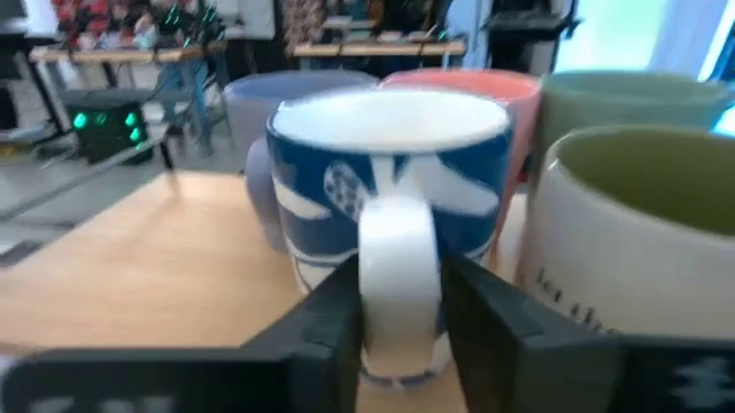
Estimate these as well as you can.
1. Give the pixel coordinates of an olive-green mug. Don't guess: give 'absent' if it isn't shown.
(x=632, y=231)
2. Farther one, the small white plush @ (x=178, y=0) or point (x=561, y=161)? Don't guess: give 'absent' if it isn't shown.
absent
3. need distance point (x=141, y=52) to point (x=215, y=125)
84.3 cm
